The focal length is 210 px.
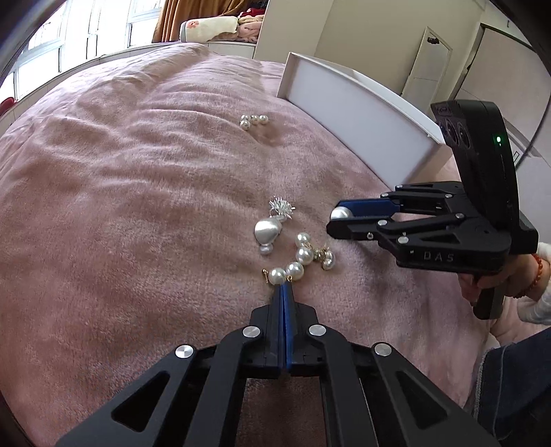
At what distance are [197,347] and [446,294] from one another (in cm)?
23.4

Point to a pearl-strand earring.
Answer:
(295,266)

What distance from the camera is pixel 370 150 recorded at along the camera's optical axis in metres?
0.25

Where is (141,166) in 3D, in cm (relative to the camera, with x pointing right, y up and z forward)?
(-10.1, 5.3, 12.7)

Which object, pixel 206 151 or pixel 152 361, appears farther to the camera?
pixel 206 151

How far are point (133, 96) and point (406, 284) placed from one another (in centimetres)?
39.8

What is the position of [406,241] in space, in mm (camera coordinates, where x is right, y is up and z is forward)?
(78, -3, 110)

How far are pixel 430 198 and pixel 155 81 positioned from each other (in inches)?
16.63

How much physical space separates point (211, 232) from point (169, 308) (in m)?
0.05

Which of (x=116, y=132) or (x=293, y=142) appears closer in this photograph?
(x=116, y=132)

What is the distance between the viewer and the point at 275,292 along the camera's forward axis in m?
0.11

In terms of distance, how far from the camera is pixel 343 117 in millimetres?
258

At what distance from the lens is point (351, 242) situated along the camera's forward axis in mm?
163

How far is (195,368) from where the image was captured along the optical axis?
5.9 centimetres

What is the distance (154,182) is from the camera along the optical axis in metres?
0.12

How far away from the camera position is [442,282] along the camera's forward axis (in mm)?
177

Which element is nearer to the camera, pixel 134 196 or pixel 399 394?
pixel 399 394

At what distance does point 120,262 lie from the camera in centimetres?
8.5
